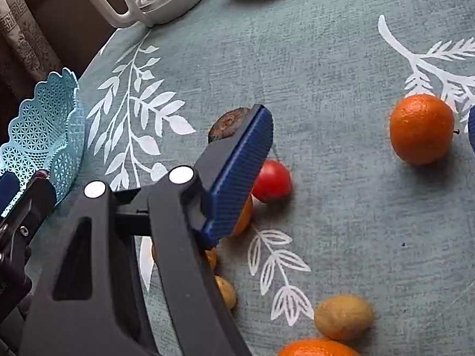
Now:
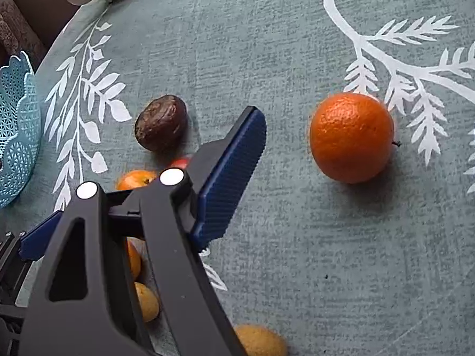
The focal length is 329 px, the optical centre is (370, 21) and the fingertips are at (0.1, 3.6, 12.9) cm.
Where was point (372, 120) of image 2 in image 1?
[441, 111]
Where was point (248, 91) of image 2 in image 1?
[319, 103]
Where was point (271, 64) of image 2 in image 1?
[337, 80]
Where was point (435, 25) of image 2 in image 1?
[474, 44]
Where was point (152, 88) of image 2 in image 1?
[216, 104]
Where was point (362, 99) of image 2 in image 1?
[430, 97]
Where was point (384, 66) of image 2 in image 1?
[436, 77]
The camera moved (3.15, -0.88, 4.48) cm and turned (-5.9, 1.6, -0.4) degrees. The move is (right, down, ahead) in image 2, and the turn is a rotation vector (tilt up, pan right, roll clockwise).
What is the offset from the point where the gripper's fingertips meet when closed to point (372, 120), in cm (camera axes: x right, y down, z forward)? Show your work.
Match in image 1: (441, 111)
Lens distortion: small
Without the rotation = (441, 111) rotated by (5.9, -1.6, 0.4) degrees = (429, 76)
Parallax in x = 429 - 372 = 57 px
Pixels from centre = 429 - 370 = 59 px
Depth = (focal length * move right - pixels from centre * move ahead) / parallax = (329 * 3.15 - 59 * 4.48) / 57 = (1036.35 - 264.32) / 57 = 772.03 / 57 = 13.5 cm
Right of the camera = (x - centre x) * depth / focal length = (372 - 370) * 13.5 / 329 = 0.1 cm
Down from the camera = (y - centre y) * depth / focal length = (120 - 21) * 13.5 / 329 = 4.1 cm
Offset = (right, down, depth) - fingertips = (0.1, 4.1, 13.5) - (0.1, 3.6, 12.9) = (0.0, 0.5, 0.6) cm
If I closed now, would that point be between the fingertips? maybe
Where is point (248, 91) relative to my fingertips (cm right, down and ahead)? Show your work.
Match in image 1: (319, 103)
Lens distortion: too large to triangulate
Depth ≈ 19.2 cm
Right of the camera ≈ -7.6 cm
Down from the camera ≈ 4.4 cm
Offset = (right, down, depth) - fingertips = (-7.6, 4.4, 19.2) - (0.1, 3.6, 12.9) = (-7.7, 0.8, 6.3) cm
If I closed now, would that point be between the fingertips? no
